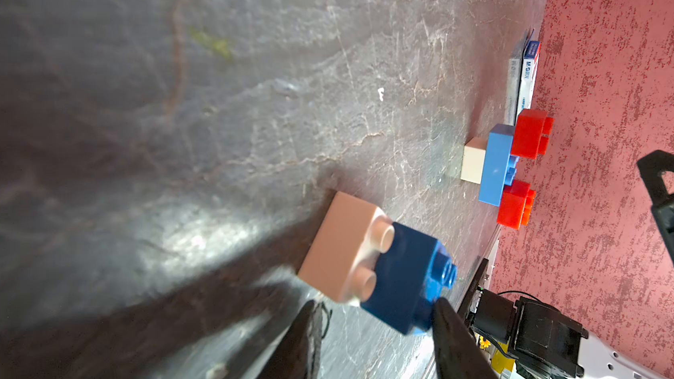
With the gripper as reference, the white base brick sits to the right.
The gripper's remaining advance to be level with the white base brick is 158 millimetres.
